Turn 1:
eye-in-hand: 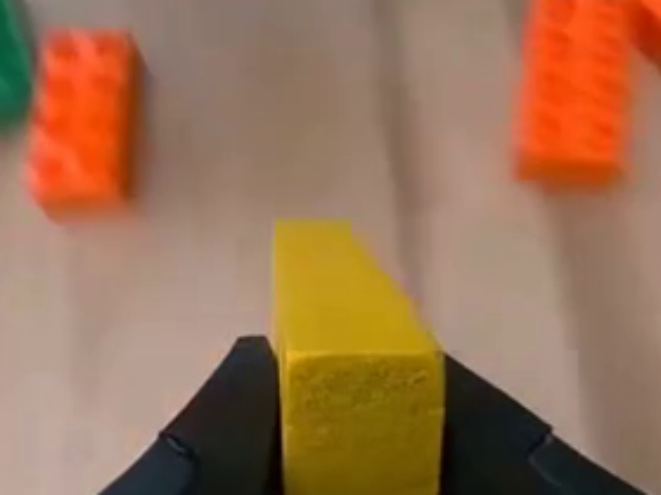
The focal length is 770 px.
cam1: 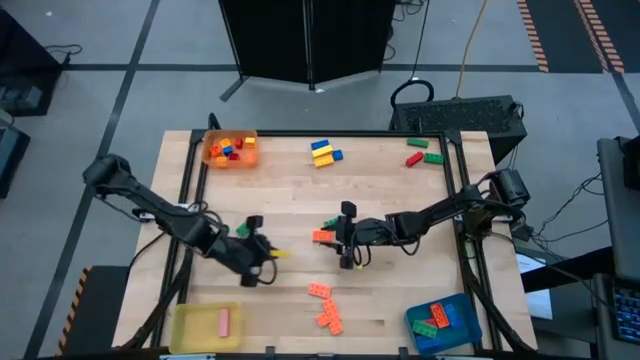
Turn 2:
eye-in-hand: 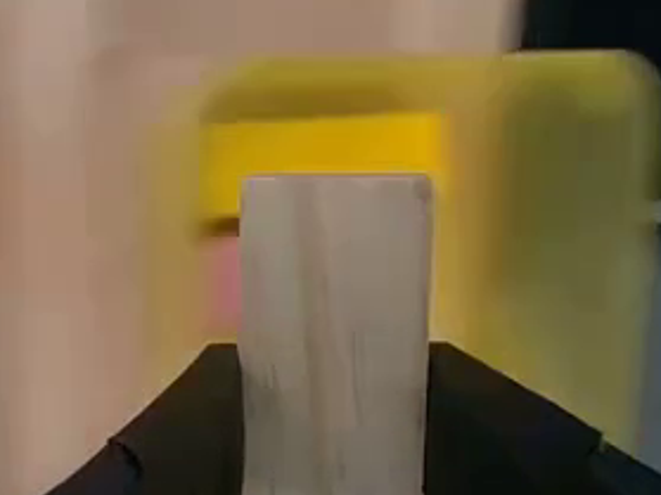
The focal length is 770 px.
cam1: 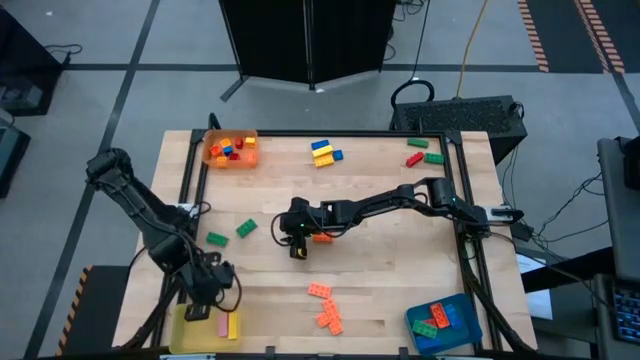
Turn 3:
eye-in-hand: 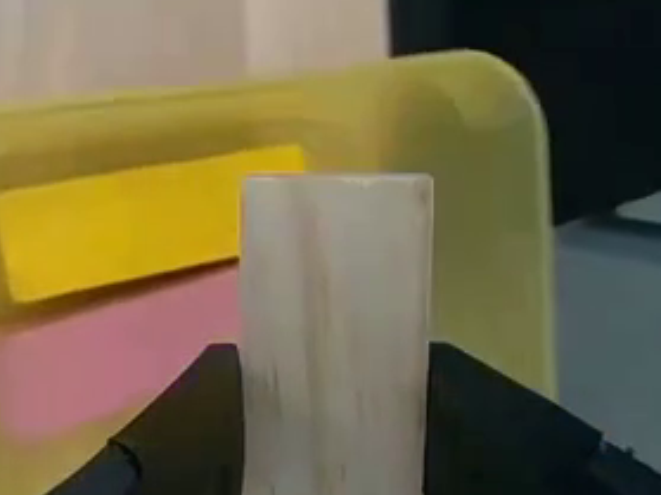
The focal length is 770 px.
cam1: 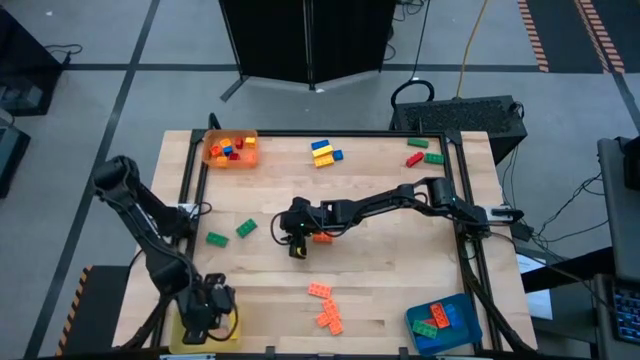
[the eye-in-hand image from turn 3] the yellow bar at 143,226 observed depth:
17.7cm
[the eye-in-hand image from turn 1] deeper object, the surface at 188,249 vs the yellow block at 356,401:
the surface at 188,249
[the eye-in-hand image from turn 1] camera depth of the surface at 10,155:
27.6cm
